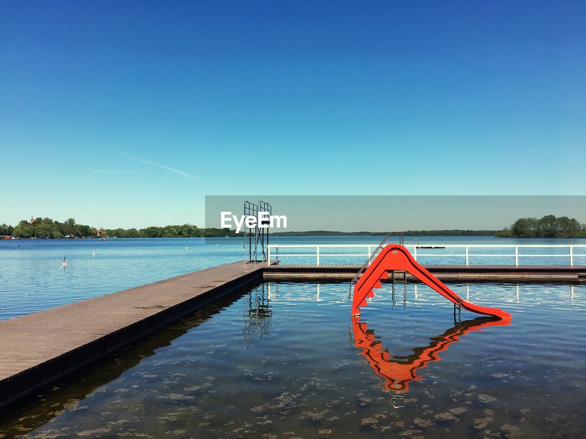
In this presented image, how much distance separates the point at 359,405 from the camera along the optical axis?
205 inches

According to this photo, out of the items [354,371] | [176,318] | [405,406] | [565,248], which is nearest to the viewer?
[405,406]

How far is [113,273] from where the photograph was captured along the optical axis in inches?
1153

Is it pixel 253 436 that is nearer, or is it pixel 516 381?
pixel 253 436

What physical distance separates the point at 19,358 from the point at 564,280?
2118 cm

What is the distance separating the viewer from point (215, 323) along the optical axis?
10734mm

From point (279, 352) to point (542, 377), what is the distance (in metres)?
4.39

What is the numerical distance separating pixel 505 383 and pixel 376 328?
4.00 meters

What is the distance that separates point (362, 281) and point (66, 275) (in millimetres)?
24968

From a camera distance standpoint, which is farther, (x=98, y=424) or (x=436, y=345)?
(x=436, y=345)

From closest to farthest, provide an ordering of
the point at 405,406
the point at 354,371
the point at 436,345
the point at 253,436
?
the point at 253,436 < the point at 405,406 < the point at 354,371 < the point at 436,345

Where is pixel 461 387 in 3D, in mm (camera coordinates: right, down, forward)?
(2443, 2436, 5848)

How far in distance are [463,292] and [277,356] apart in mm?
10830

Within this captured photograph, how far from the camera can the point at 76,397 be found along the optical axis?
5.57 meters

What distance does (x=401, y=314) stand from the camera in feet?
37.6

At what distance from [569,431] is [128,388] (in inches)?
223

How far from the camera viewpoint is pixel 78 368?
6578mm

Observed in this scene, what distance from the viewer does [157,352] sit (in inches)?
311

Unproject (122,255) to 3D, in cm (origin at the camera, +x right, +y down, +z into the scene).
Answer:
(-2595, 547, 6147)

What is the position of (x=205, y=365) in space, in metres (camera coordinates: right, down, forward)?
(-1.50, 2.52, 6.96)

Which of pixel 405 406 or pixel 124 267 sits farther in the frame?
pixel 124 267

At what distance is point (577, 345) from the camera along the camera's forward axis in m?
8.15

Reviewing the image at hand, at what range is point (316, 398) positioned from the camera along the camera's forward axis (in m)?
5.45
